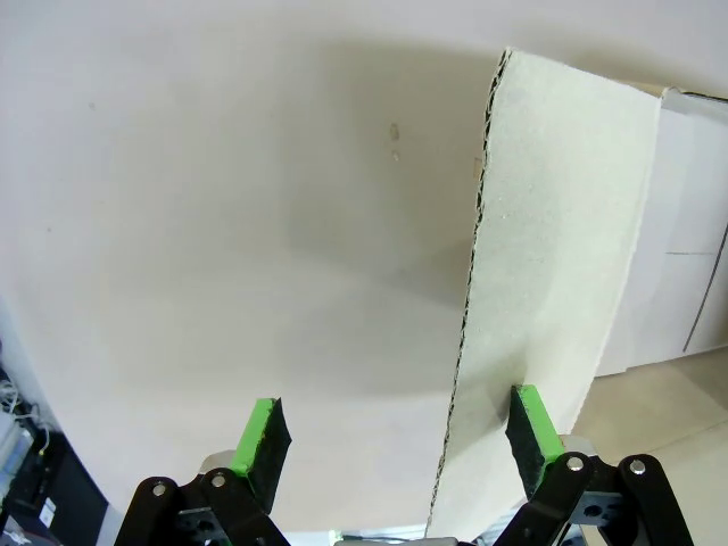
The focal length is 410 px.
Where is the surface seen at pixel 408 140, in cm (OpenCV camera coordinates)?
(2.6, -8.2, 23.3)

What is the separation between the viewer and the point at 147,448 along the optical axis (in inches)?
13.18

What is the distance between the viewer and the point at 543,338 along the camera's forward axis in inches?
5.64

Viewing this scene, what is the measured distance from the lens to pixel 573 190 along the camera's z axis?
0.401 ft

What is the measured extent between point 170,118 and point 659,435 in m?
0.428

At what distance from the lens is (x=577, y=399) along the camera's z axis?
179 mm

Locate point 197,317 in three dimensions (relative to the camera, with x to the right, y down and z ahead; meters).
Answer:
(-0.118, 0.027, 0.274)

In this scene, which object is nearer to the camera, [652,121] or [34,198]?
[652,121]

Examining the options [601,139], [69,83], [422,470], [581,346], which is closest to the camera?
[601,139]

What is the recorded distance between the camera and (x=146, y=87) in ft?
0.660

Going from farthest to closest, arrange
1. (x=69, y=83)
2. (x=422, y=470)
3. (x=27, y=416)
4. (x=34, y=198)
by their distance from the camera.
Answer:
(x=27, y=416) → (x=422, y=470) → (x=34, y=198) → (x=69, y=83)

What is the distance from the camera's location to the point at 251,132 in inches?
8.75

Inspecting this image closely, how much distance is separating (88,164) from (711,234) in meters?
0.502

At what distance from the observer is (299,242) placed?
25.7 cm

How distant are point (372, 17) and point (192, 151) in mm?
130

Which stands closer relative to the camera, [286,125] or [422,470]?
[286,125]

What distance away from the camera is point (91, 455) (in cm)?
33.9

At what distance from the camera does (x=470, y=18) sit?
0.201 meters

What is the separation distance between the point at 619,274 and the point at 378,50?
17.0 cm

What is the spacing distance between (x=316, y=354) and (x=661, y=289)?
0.304 m

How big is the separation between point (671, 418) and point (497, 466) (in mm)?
244

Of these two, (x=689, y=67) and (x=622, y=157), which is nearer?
(x=622, y=157)

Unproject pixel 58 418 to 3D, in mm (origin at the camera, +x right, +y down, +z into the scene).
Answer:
(-304, 138, 314)
